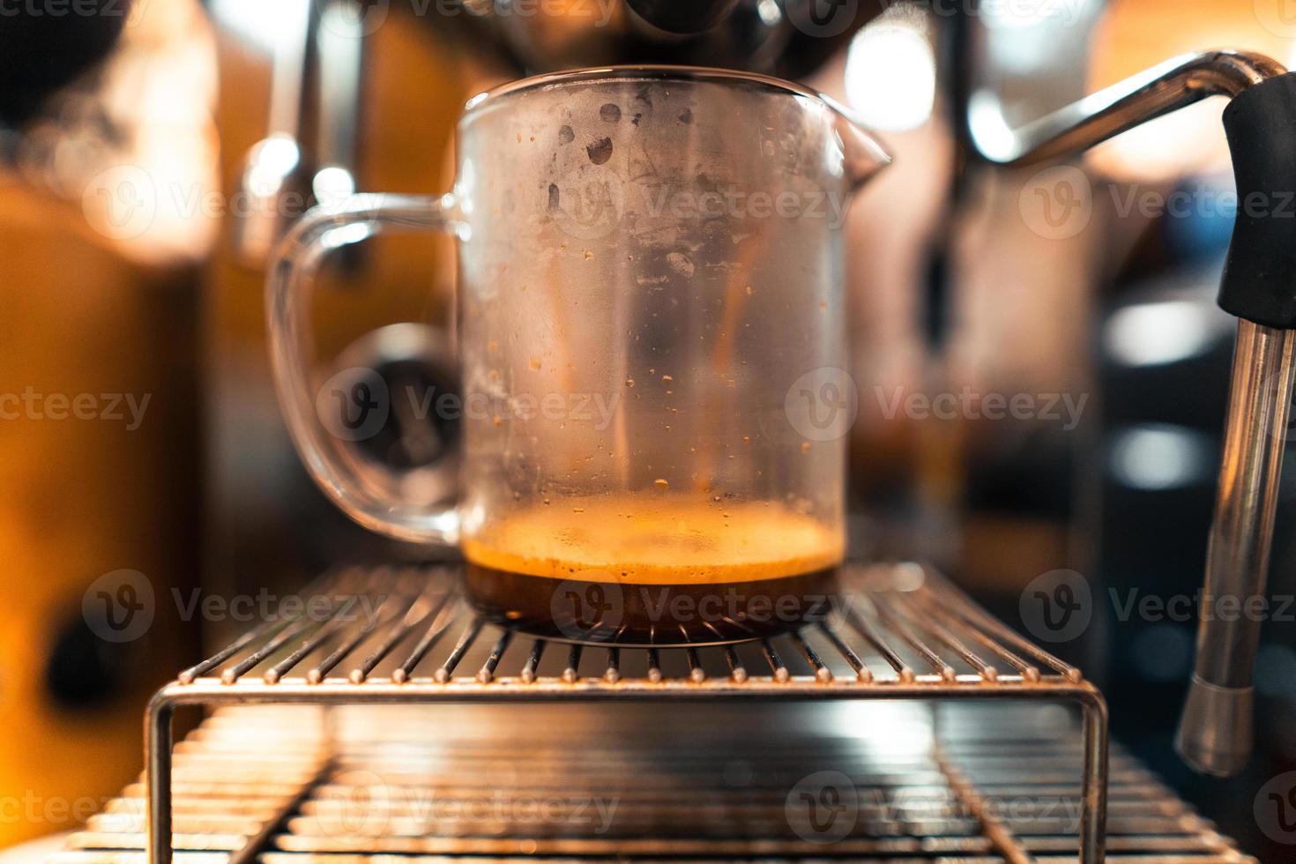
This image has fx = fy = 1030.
### distance camera the clear glass cup at 620,353
(A) 8.9 in
(B) 3.2 in
(C) 6.3 in
(D) 4.5 in
C

### Estimate the true distance between the coffee liquid at 652,570 and the clear glass cup at 620,353.
(A) 0.5 in
(B) 1.3 in
(C) 0.8 in
(D) 2.3 in
B

### Camera distance of the mug handle at 297,353?
(A) 5.4 in
(B) 7.6 in
B

### the depth at the coffee liquid at 652,570?
(A) 10.1 in
(B) 6.2 in
(C) 26.6 in
(D) 16.3 in
B

